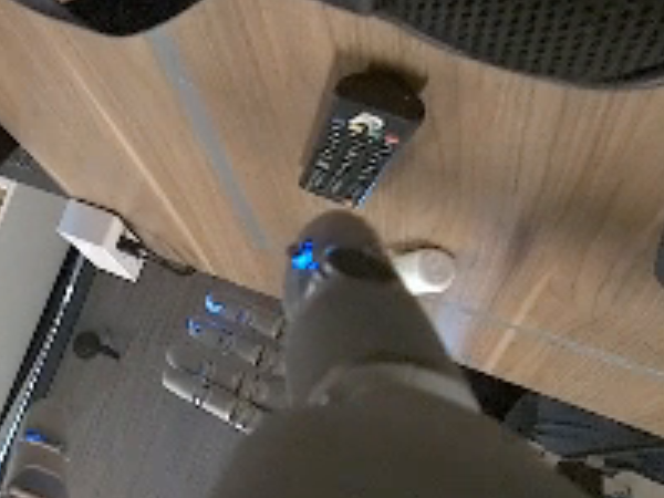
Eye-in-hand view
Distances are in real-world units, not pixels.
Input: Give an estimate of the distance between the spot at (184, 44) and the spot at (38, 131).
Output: 32.4 cm
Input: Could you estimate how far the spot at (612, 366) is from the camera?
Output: 78.7 cm
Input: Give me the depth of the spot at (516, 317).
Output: 75.1 cm
